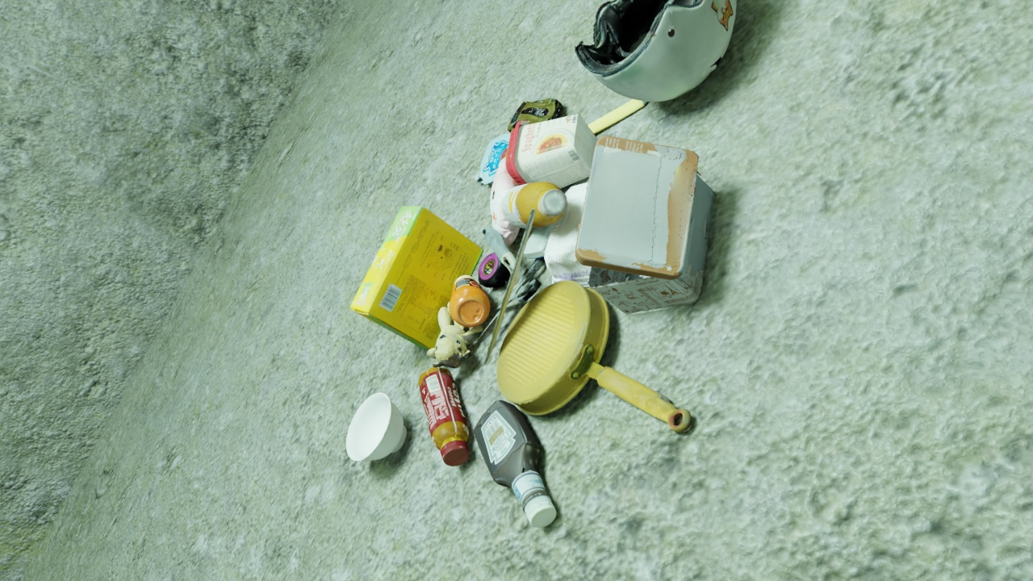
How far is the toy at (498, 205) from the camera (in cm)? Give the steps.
Edges: (503, 157), (508, 245)
Physical span: about 15.2 cm
Apparent span = sqrt((508 - 503)^2 + (245 - 157)^2) = 88 px
Focal length: about 740 px
Depth = focal length * physical span / apparent span = 740 * 15.2 / 88 = 127.8 cm
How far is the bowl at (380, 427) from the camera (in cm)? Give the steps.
Edges: (376, 392), (376, 460)
Physical span: about 11.3 cm
Apparent span = 460 - 392 = 68 px
Depth = focal length * physical span / apparent span = 740 * 11.3 / 68 = 123.0 cm
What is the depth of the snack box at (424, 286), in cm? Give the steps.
Edges: (445, 221), (388, 329)
Physical span: about 21.3 cm
Apparent span = sqrt((445 - 388)^2 + (329 - 221)^2) = 122 px
Depth = focal length * physical span / apparent span = 740 * 21.3 / 122 = 129.2 cm
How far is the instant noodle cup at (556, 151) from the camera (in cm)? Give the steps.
Edges: (505, 152), (593, 152)
Physical span: about 14.6 cm
Apparent span = 593 - 505 = 88 px
Depth = focal length * physical span / apparent span = 740 * 14.6 / 88 = 122.8 cm
